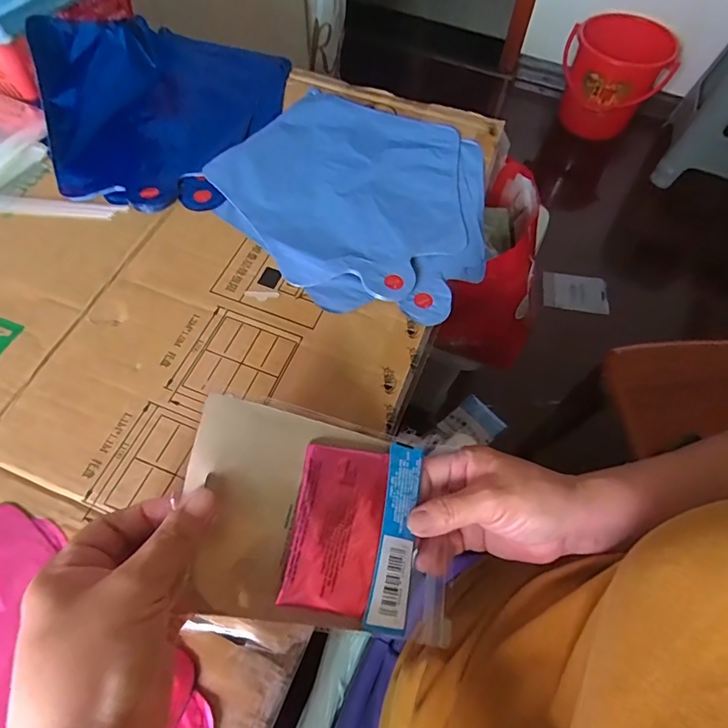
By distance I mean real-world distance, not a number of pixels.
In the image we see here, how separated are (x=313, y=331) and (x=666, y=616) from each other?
267mm

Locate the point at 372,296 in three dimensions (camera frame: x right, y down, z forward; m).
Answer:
(0.007, -0.054, 0.374)

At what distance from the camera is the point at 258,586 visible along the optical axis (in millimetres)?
259

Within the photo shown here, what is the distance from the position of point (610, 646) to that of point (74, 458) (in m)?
0.32

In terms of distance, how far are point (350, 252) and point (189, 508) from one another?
241 mm

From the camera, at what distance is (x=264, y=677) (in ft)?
0.85

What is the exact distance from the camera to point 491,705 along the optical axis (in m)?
0.27

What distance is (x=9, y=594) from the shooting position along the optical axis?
0.27 metres

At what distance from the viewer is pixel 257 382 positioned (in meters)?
0.34

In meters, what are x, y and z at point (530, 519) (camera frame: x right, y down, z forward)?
(0.103, 0.096, 0.290)

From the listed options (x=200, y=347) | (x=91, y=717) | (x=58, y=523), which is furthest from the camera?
(x=200, y=347)

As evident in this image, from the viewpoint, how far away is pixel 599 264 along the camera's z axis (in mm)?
1747

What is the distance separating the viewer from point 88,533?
0.23m

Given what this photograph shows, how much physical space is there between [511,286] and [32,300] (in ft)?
1.85

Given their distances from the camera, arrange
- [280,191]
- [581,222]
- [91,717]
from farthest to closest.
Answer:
[581,222], [280,191], [91,717]

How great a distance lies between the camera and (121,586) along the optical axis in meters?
0.20

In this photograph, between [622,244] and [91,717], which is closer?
[91,717]

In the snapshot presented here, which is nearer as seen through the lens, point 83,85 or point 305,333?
point 305,333

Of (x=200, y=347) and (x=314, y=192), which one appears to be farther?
(x=314, y=192)

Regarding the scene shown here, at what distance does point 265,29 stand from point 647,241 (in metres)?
1.46

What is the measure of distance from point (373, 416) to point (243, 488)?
0.352ft

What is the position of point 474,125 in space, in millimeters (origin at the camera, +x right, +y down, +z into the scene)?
(114, -247, 486)

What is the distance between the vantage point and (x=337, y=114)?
1.586 feet
